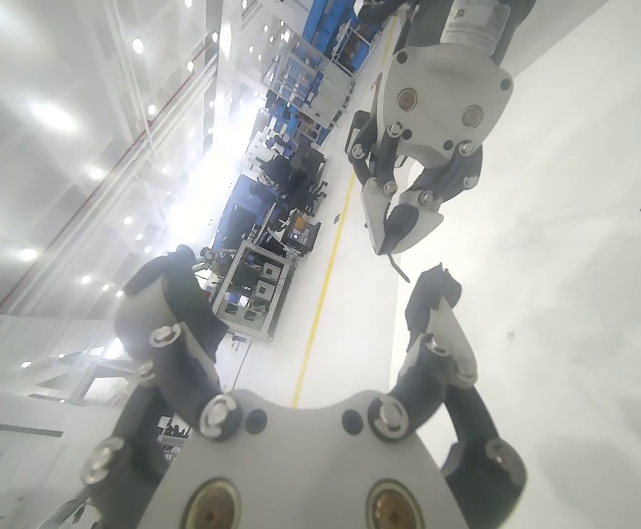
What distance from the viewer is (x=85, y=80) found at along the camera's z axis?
3968 mm

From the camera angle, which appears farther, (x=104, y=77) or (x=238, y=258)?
(x=104, y=77)

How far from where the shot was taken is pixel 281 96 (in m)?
5.18

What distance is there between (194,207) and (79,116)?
248.6 centimetres

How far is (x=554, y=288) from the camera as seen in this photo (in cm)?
24.9

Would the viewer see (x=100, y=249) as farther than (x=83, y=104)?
Yes

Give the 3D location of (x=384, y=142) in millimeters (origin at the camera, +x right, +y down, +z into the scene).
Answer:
(46, -73, 135)

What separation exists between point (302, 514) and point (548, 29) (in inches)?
83.43

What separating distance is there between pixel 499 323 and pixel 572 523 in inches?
6.69

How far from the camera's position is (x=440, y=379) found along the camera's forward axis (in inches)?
2.87

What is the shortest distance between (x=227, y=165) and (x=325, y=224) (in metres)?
4.22

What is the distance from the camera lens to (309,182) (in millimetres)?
3896

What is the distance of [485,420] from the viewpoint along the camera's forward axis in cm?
7.0

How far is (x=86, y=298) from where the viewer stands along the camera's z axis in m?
5.39

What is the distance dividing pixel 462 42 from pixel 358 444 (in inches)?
7.21

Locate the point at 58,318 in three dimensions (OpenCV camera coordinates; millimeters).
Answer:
(-5551, 1246, 4963)

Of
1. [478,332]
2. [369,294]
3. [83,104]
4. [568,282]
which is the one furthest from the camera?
[83,104]

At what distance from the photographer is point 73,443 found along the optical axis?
416.7 centimetres

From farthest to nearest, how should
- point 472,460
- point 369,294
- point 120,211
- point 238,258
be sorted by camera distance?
point 120,211 > point 238,258 > point 369,294 > point 472,460

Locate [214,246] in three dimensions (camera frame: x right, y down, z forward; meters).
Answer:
(-1.592, -0.270, 3.771)

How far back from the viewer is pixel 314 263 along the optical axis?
2.85 meters

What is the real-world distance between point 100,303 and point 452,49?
25.259ft
